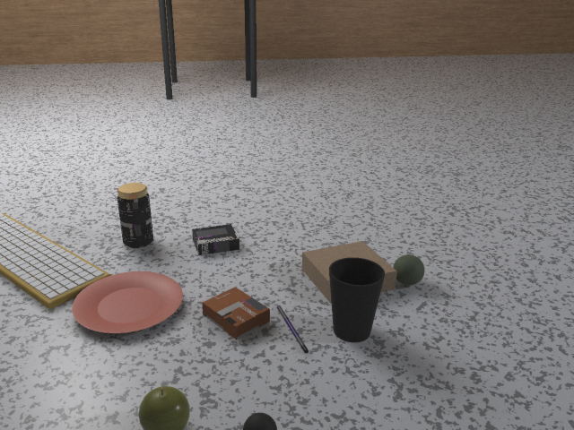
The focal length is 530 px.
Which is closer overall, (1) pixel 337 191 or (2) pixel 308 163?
(1) pixel 337 191

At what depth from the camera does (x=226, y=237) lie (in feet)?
3.651

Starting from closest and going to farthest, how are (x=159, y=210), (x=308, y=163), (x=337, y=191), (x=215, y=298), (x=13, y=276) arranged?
(x=215, y=298)
(x=13, y=276)
(x=159, y=210)
(x=337, y=191)
(x=308, y=163)

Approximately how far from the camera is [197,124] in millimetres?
2003

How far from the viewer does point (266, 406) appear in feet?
2.384

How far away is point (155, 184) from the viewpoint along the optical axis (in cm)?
144.5

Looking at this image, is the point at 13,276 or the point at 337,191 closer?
the point at 13,276

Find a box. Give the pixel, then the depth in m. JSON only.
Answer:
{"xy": [215, 239], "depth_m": 1.105}

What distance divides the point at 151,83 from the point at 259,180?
1.459 metres

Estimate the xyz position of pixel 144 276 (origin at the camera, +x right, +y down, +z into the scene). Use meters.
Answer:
(-0.269, 0.116, 0.996)

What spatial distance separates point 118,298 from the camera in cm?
94.2

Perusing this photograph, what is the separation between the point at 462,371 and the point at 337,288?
217 mm

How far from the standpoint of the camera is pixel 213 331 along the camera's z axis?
34.25 inches

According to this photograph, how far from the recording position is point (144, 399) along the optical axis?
66.3cm

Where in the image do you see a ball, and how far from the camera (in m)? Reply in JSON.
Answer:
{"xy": [409, 270], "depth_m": 0.979}

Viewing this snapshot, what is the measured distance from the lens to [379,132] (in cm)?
192.3

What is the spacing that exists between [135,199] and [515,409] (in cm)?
76.2

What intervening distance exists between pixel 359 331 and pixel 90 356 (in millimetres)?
419

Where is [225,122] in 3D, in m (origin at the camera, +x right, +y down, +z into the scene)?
(-0.236, -0.355, 2.028)
